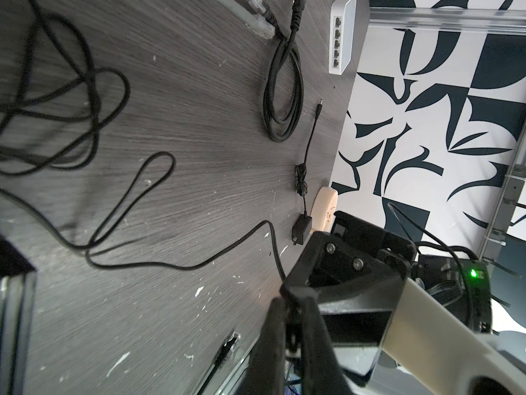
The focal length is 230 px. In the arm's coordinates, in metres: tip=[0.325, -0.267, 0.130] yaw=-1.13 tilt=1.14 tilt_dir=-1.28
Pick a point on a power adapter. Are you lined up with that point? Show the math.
Power adapter: pixel (302, 226)
Going straight down, the gripper lands at: (106, 224)
Offset right in the picture ≈ 0.277 m
Offset up in the picture ≈ -0.243 m
Picture right, in the arm's axes = (cos(yaw), sin(yaw)) = (cos(-1.13), sin(-1.13)) = (0.427, -0.904)
Picture up, in the arm's axes = (-sin(yaw), cos(yaw)) = (0.904, 0.427)
Move = offset right · picture right + offset up · picture up = 0.277 · (0.427, -0.904) + (-0.243) · (0.904, 0.427) = (-0.101, -0.354) m
Target = tip + move = (0.325, -0.267) + (-0.101, -0.354) = (0.224, -0.621) m
Distance to move = √((-0.101)² + (-0.354)²) = 0.368 m
Lined up (within 0.02 m)? 0.368 ≥ 0.02, so no
